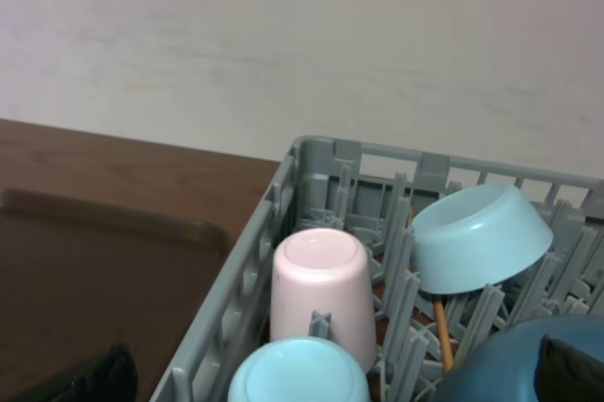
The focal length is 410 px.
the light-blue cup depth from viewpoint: 15.9 cm
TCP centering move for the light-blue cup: 1.0 cm to the left; 5.6 cm down
